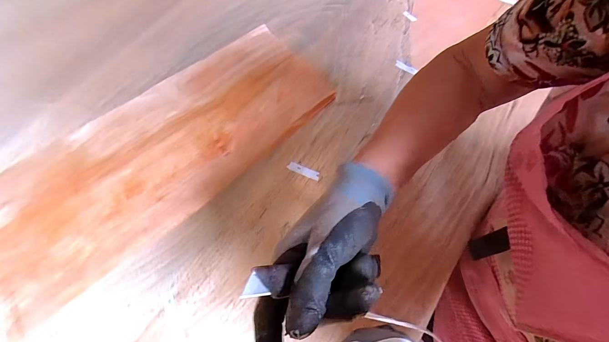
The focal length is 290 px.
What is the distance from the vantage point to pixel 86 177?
44.7 cm

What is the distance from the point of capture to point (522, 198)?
26.5 cm

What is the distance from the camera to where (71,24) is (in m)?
0.581

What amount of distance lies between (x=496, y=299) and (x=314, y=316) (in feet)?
1.074

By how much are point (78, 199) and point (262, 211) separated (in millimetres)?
277

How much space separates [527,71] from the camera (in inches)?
10.28

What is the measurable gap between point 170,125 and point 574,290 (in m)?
0.526

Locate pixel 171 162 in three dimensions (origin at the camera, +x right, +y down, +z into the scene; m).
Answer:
(-0.210, -0.013, 0.458)

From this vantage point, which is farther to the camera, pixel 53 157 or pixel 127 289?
pixel 53 157

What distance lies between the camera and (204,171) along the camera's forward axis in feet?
1.479

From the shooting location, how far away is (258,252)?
1.309ft

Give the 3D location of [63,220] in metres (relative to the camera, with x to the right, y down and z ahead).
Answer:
(-0.346, 0.071, 0.418)

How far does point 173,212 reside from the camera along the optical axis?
0.424 meters

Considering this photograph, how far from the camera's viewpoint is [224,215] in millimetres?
422

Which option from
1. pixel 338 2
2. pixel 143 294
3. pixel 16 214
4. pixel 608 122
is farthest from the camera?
pixel 338 2

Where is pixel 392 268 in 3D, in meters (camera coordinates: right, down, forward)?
(0.125, 0.139, 0.414)

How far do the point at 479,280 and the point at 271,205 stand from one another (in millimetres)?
323

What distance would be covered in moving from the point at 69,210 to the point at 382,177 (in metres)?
0.449

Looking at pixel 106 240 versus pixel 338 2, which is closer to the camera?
pixel 106 240

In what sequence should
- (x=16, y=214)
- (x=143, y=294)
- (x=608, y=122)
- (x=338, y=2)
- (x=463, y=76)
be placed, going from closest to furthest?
(x=608, y=122)
(x=463, y=76)
(x=143, y=294)
(x=16, y=214)
(x=338, y=2)

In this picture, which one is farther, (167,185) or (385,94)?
(385,94)

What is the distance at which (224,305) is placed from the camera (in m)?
0.374

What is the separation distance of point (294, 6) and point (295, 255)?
56.8cm
